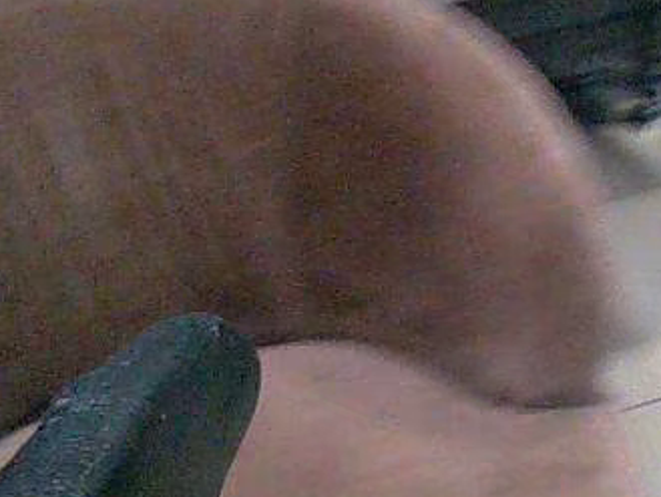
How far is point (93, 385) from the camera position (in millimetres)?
80

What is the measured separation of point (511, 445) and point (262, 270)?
293 mm

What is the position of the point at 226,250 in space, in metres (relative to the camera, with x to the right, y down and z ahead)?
(-0.095, 0.003, 0.794)

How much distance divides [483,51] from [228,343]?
0.617 m

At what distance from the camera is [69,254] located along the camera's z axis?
30.92 inches

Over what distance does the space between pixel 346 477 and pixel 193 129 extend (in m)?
0.341

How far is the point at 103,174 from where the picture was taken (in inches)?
30.66

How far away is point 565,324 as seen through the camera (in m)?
0.623

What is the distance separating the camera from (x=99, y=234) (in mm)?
785

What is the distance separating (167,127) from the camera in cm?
77.4

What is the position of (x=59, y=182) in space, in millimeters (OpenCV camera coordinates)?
(-239, -58, 777)

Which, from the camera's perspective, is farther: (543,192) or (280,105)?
(280,105)

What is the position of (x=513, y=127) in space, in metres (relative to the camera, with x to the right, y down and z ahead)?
(0.143, -0.093, 0.628)

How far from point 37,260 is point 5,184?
2.83 inches

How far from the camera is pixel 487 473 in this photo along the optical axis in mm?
631

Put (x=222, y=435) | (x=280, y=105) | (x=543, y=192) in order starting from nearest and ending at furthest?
(x=222, y=435), (x=543, y=192), (x=280, y=105)

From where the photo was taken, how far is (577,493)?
1.996 ft

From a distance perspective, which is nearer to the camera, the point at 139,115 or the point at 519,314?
the point at 519,314

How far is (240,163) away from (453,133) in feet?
0.708

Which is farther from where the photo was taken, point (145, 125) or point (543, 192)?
point (145, 125)

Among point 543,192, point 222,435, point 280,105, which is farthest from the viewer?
point 280,105

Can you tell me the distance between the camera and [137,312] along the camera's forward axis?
2.651 ft

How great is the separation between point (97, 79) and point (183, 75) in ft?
0.253
